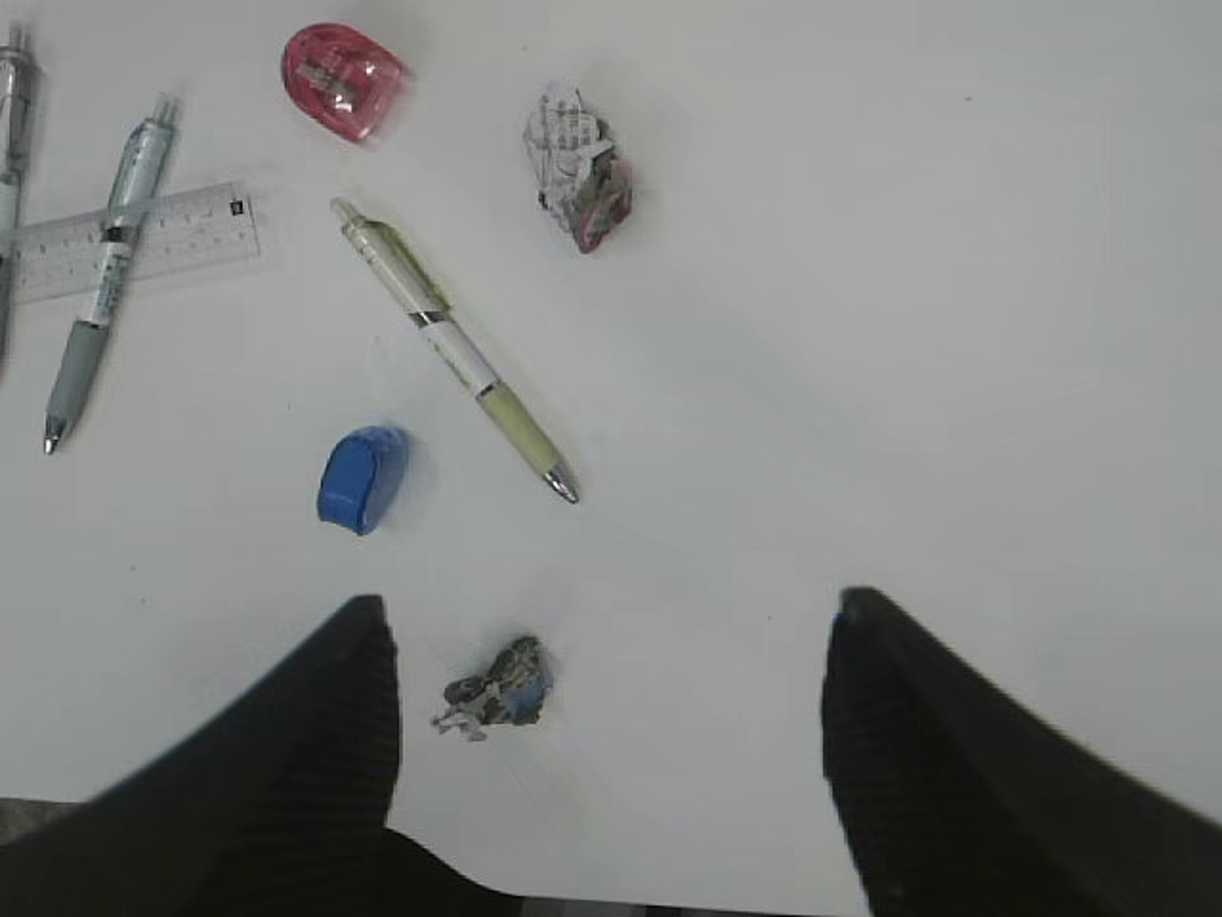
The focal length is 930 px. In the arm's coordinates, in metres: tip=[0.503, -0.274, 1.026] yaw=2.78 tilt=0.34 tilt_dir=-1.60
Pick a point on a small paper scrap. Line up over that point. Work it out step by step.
Small paper scrap: pixel (501, 690)
Going straight down, the gripper lands at: (664, 420)
Error right in the picture: about -0.059 m
Error up in the picture: about -0.096 m
Picture right, in the arm's axes = (cos(yaw), sin(yaw)) = (cos(2.78), sin(2.78)) = (-0.935, 0.354)
Picture up, in the arm's axes = (-sin(yaw), cos(yaw)) = (-0.354, -0.935)
Move = error right * picture right + error up * picture up = -0.059 * (-0.935, 0.354) + (-0.096) * (-0.354, -0.935) = (0.089, 0.069) m
New position = tip + move = (0.503, -0.274) + (0.089, 0.069) = (0.592, -0.205) m
Length of the move = sqrt(0.089^2 + 0.069^2) = 0.113 m
Already lined up (within 0.02 m)? 0.113 >= 0.02, so no
